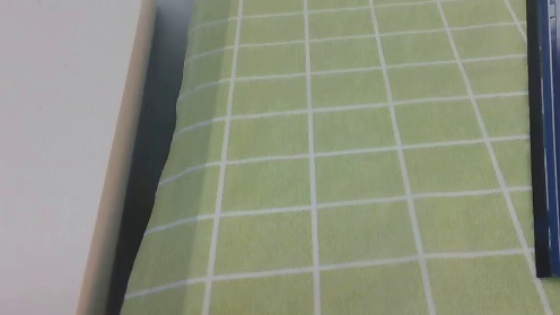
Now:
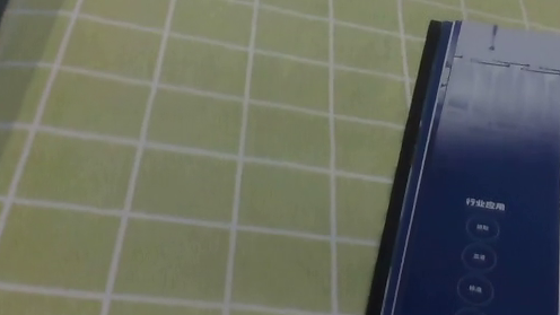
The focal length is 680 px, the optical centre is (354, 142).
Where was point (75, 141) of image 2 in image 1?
[259, 120]
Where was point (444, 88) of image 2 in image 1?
[553, 18]
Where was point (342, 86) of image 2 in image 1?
[461, 40]
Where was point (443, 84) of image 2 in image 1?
[551, 16]
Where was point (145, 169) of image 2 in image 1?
[317, 126]
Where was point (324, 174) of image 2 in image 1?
[465, 99]
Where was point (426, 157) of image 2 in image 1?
[551, 65]
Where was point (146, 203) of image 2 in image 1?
[325, 146]
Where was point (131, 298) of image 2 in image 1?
[332, 205]
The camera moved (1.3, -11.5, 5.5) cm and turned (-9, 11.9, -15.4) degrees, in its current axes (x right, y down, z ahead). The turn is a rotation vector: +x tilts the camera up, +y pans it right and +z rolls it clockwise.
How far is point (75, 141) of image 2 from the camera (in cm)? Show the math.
In image 1: (259, 120)
Lens distortion: small
Without the rotation = (259, 120) rotated by (9, -11.9, 15.4) degrees = (131, -38)
Shift in y = -38 − 141 = -179 px
Pixels from centre = -38 − 142 = -180 px
Depth = (focal length × move down − pixels from centre × move ahead) ÷ shift = (680 × (-11.5) − (-180) × 5.5) ÷ (-179) = (-7820 − (-990)) ÷ (-179) = -6830 ÷ (-179) = 38.2 cm
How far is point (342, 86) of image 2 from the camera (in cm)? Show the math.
In image 1: (461, 40)
Lens distortion: small
Without the rotation = (461, 40) rotated by (9, -11.9, 15.4) degrees = (360, -55)
Shift in y = -55 − 86 = -141 px
Pixels from centre = -55 − 142 = -197 px
Depth = (focal length × move down − pixels from centre × move ahead) ÷ shift = (680 × (-11.5) − (-197) × 5.5) ÷ (-141) = (-7820 − (-1083.5)) ÷ (-141) = -6736.5 ÷ (-141) = 47.8 cm
